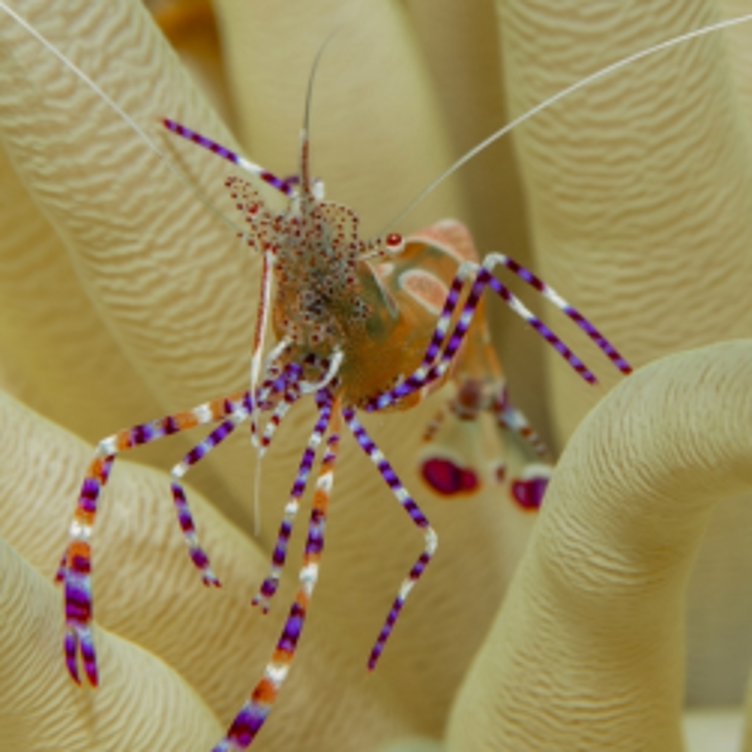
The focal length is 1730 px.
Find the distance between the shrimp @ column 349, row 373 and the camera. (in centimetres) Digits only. 6.6
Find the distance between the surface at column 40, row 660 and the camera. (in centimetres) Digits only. 5.2
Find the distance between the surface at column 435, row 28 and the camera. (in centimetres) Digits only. 7.3
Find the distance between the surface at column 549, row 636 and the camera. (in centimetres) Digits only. 5.4
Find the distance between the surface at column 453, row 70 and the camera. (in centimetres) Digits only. 7.4
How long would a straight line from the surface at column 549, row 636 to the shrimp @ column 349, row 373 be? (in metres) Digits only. 0.016
